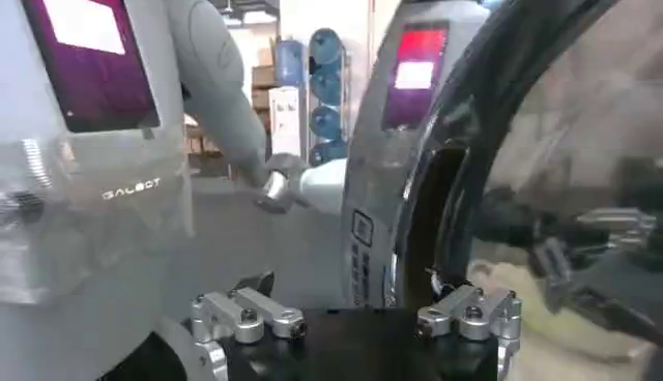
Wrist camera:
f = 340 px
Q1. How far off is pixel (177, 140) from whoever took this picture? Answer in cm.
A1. about 29.2 cm

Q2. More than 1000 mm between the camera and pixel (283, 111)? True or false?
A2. true

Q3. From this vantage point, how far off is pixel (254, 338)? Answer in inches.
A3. about 5.2 in

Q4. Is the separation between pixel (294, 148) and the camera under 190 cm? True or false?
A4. false

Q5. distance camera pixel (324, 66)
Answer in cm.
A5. about 280.1 cm

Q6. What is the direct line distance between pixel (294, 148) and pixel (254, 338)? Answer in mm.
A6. about 2913 mm

